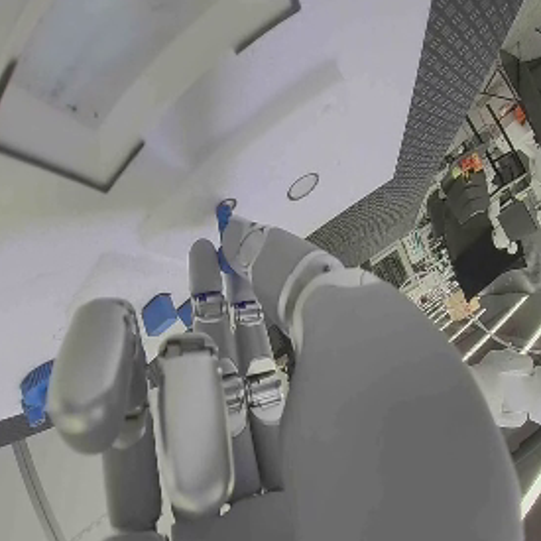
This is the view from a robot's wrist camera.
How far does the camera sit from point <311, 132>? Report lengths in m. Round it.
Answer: Around 0.13 meters.
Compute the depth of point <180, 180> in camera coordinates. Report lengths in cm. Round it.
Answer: Estimated at 11 centimeters.
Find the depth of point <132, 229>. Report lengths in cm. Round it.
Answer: 12 centimeters from the camera.
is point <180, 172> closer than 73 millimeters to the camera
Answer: No
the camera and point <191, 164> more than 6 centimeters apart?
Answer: Yes
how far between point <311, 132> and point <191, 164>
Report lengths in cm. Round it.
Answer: approx 6 centimeters
